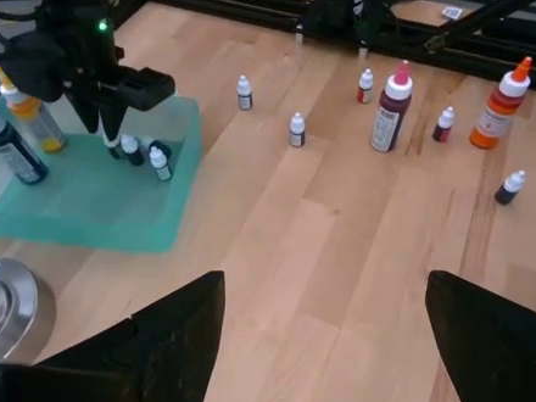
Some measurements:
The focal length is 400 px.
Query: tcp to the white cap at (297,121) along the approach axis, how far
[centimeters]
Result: Around 40.7 cm to go.
